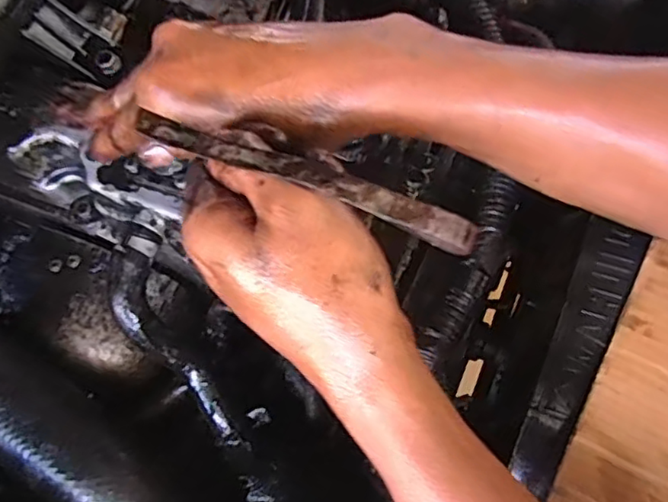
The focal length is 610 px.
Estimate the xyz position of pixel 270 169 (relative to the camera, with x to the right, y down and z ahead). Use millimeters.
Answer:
(-24, -30, 246)

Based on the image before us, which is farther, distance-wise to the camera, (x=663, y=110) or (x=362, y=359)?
(x=663, y=110)

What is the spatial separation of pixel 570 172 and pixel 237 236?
0.565 ft

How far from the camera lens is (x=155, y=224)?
1.264ft

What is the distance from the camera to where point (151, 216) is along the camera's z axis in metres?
0.385

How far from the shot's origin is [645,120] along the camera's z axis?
0.291m

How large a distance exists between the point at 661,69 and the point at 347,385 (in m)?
0.216

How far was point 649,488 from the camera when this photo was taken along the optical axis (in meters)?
0.292

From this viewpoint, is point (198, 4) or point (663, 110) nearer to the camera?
point (663, 110)

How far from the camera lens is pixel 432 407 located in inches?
9.22

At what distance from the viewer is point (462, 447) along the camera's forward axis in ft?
0.764

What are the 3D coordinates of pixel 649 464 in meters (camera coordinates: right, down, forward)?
(0.166, 0.112, 0.296)

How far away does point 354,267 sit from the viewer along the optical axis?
9.28 inches

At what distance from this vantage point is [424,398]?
0.235 metres

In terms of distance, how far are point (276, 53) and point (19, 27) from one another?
0.629 ft

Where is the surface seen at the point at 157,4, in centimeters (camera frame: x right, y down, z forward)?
(-12.5, -17.4, 47.5)

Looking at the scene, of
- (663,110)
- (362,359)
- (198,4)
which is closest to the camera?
(362,359)

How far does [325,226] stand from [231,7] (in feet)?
0.927

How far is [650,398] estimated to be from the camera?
1.001 ft

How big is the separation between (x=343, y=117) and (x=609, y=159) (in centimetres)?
13.2

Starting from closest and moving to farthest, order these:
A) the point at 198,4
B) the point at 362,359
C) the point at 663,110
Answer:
1. the point at 362,359
2. the point at 663,110
3. the point at 198,4

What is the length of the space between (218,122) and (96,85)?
0.540 ft
